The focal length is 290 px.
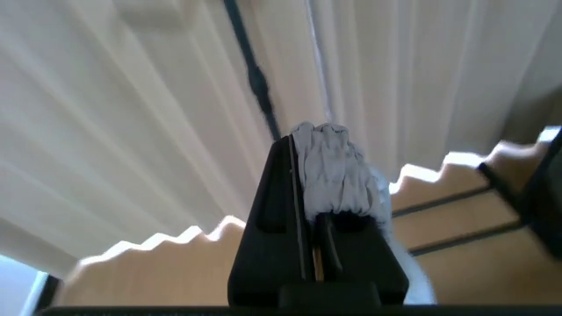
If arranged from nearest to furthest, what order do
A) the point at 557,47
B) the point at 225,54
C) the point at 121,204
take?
the point at 225,54, the point at 557,47, the point at 121,204

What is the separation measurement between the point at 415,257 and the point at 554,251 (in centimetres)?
40.7

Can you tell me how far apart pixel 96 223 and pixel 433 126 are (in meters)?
1.35

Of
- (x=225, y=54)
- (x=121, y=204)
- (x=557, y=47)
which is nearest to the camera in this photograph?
(x=225, y=54)

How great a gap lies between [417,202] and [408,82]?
518mm

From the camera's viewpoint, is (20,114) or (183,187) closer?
(20,114)

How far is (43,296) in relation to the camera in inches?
50.26

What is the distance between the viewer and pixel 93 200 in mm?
1058

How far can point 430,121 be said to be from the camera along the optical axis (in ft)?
3.18

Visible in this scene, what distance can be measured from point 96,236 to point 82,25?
0.97m

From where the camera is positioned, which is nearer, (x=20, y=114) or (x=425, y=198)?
(x=20, y=114)

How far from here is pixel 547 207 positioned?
90.7 cm

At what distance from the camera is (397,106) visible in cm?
89.2

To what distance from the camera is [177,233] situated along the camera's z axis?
4.146 feet

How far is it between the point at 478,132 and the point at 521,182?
24.4cm

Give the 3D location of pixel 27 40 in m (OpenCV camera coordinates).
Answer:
(-0.542, -0.253, 0.626)

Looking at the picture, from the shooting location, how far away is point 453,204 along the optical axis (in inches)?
43.04

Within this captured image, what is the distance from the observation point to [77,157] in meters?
0.89

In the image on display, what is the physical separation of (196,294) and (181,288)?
7.8cm

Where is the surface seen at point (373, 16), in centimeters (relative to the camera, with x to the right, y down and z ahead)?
(23.2, -33.8, 68.7)

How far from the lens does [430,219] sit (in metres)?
1.08

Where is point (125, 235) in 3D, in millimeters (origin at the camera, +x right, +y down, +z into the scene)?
(-676, 352, 1275)

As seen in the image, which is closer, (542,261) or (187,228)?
(542,261)
